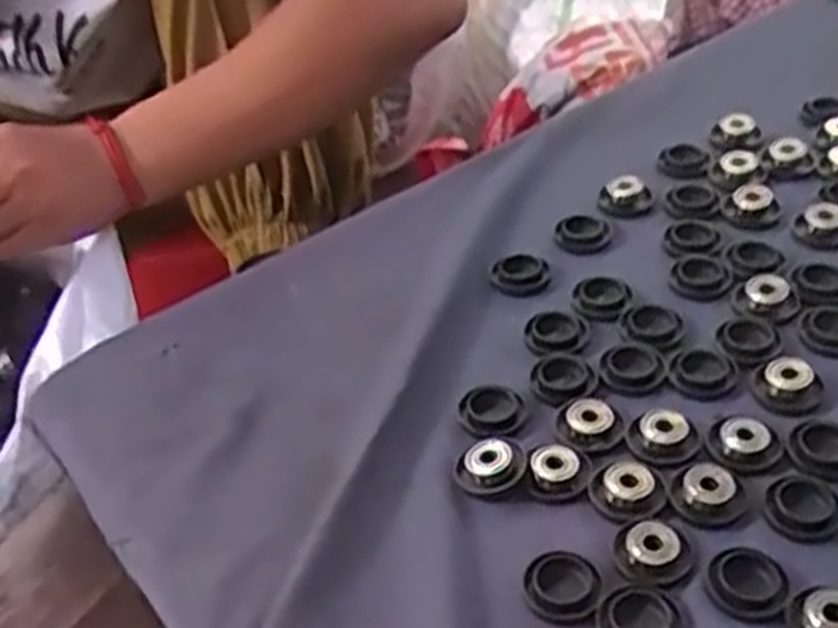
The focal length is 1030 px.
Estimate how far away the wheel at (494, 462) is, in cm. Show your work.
Edge pixels: (456, 467), (525, 467)
Physical size ≈ 3.1 cm
Size in the image = 525 - 456 = 69 px
Distance from the camera = focal length · physical size / size in the image = 1030 · 3.1 / 69 = 46.3 cm
